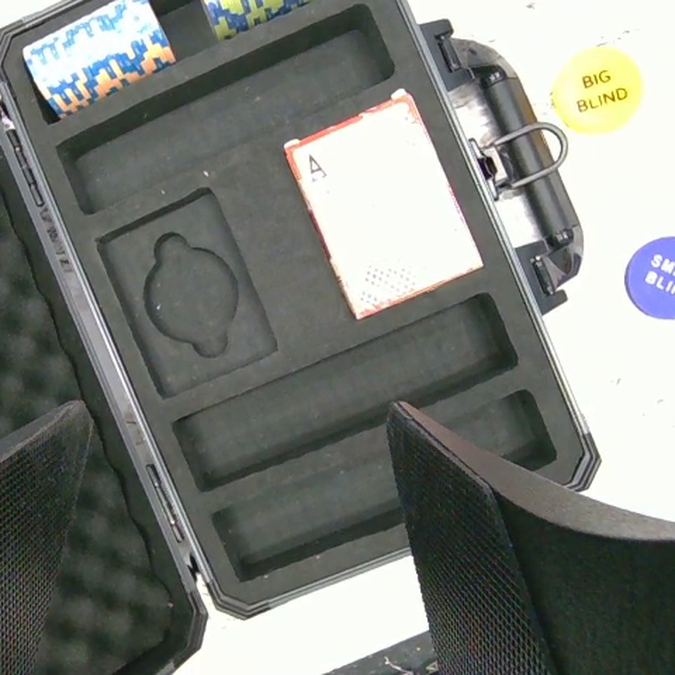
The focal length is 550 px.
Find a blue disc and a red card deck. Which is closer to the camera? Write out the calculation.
Blue disc: at (668, 276), depth ≈ 31.3 cm
Red card deck: at (381, 207), depth ≈ 26.4 cm
Depths: 26.4 < 31.3
Closer: red card deck
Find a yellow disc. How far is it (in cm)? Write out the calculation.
Location: (601, 89)
Edges: (568, 61), (627, 121)
Apparent span = √((627 - 568)² + (121 - 61)²) = 84 px
Real span ≈ 4.9 cm
Distance = focal length · real span / apparent span = 550 · 4.9 / 84 = 32.1 cm
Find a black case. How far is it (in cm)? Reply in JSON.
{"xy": [342, 422], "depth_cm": 29.6}
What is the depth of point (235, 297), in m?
0.294
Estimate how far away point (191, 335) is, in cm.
29.5
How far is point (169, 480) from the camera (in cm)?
28.6
